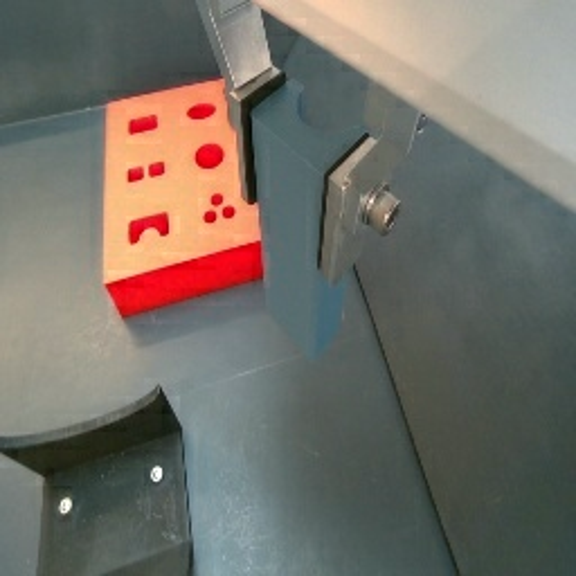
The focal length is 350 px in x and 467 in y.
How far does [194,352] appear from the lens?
14.32 inches

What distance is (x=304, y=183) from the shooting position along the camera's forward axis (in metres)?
0.122

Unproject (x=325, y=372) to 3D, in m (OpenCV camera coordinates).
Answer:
(0.044, 0.064, 0.355)

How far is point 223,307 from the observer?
0.387m

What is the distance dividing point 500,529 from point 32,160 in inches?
24.48

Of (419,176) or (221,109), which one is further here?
(221,109)

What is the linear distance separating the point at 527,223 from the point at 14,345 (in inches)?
19.41

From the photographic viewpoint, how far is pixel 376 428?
1.085 feet

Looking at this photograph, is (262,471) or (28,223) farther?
(28,223)

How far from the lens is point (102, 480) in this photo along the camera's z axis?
0.994 feet

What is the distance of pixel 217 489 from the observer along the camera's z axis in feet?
1.009

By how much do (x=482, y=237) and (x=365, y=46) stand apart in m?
0.274

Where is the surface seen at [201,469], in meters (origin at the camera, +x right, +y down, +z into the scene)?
(-0.072, 0.122, 0.315)

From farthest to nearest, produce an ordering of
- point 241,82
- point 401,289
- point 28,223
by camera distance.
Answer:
point 28,223, point 401,289, point 241,82

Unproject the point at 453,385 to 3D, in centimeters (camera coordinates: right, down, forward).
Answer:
(14.9, 6.3, 30.1)

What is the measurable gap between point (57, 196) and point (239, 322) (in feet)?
0.942

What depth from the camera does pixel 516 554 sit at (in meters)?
0.250

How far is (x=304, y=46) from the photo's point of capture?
21.41 inches

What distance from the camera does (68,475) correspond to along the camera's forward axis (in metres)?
0.304

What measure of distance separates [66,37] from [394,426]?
1.840ft

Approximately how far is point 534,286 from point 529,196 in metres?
0.057

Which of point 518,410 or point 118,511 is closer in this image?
point 518,410

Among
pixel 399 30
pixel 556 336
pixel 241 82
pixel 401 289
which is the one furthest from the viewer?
pixel 401 289
